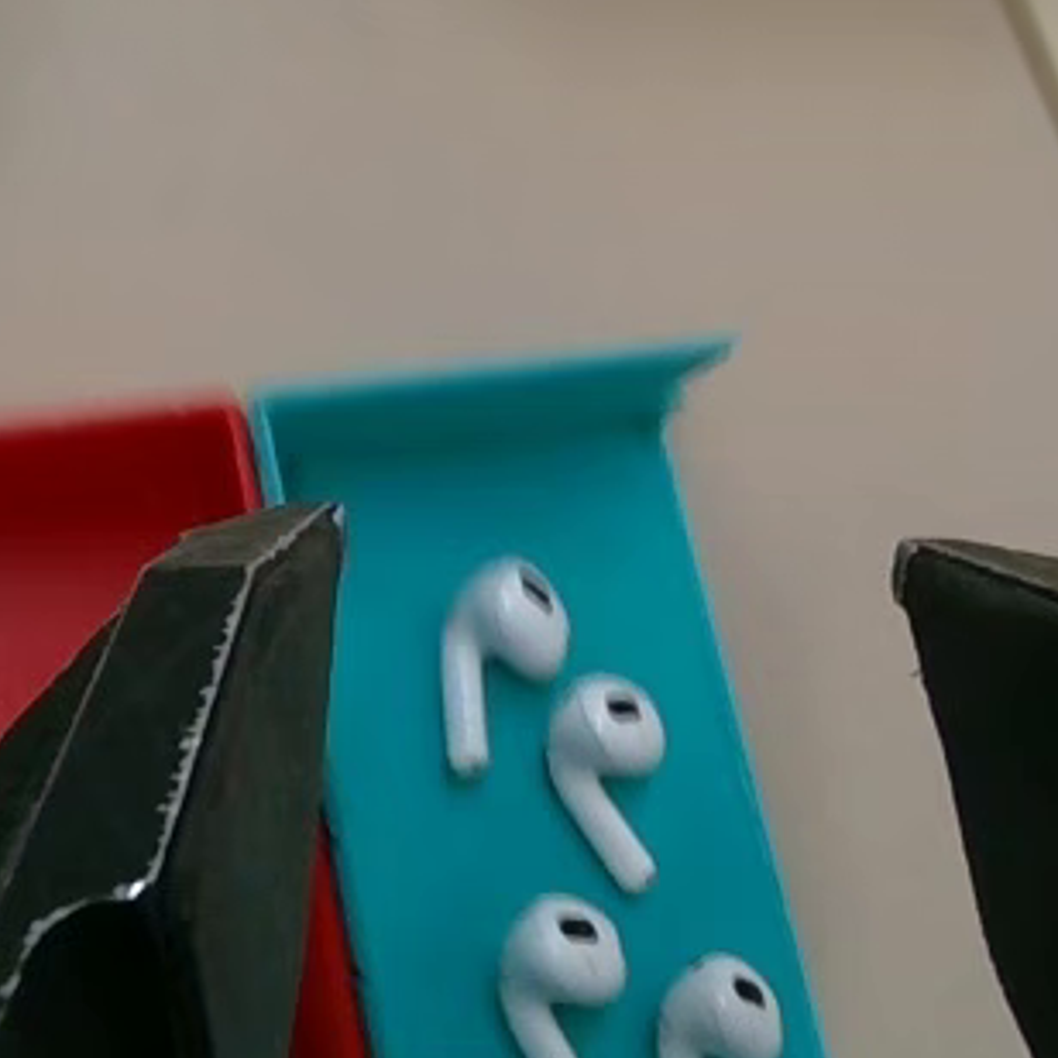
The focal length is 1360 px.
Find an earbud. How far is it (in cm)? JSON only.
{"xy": [606, 729], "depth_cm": 19.2}
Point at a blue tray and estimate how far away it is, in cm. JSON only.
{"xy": [417, 860], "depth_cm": 18.3}
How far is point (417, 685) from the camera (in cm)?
19.1
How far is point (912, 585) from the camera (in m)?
0.102
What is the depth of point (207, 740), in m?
0.067
